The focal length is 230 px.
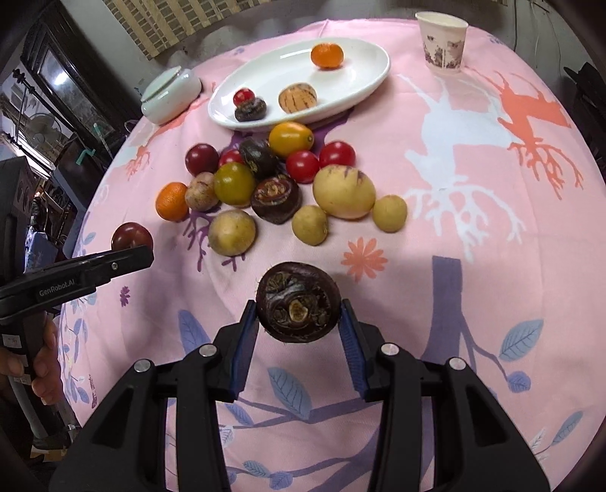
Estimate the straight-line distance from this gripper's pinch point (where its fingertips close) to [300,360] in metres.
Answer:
0.047

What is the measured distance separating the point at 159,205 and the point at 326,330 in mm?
222

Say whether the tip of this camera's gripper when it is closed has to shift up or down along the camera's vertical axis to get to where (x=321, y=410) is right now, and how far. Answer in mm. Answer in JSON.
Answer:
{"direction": "down", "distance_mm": 75}

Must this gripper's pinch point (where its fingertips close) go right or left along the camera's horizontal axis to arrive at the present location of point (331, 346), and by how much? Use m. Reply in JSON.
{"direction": "right", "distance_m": 0.020}

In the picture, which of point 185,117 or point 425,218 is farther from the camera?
point 185,117

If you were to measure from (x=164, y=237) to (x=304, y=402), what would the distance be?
0.227 meters

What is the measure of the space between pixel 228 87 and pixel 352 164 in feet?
0.887

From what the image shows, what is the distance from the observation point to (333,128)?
8.48 inches

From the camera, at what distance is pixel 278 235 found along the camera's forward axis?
0.629 feet

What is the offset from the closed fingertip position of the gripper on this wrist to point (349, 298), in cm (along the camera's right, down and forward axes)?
(3.2, -0.2, 2.6)

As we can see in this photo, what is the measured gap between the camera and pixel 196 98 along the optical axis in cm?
37.3

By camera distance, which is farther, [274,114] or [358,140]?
[274,114]

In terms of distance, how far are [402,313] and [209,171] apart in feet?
0.781

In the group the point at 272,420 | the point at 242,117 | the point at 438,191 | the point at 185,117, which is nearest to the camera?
the point at 272,420

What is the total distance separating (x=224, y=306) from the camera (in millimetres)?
183

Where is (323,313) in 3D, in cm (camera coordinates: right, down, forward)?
(1.1, 3.1, 10.6)

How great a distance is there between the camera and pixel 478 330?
0.117m

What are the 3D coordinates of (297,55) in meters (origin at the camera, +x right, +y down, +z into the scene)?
(-0.006, -0.323, 0.294)

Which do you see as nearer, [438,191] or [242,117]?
[438,191]

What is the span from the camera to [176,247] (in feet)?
0.747

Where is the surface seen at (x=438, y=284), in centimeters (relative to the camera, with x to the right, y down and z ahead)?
(9.4, 2.6, 13.9)

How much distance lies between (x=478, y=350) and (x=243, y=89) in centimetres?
37.5

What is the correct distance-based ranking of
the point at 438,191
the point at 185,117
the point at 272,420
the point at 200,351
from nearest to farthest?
the point at 200,351, the point at 272,420, the point at 438,191, the point at 185,117

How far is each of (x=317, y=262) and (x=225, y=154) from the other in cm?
14.9

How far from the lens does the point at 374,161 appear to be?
189mm

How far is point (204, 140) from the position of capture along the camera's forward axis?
11.18 inches

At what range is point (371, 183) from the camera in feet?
0.498
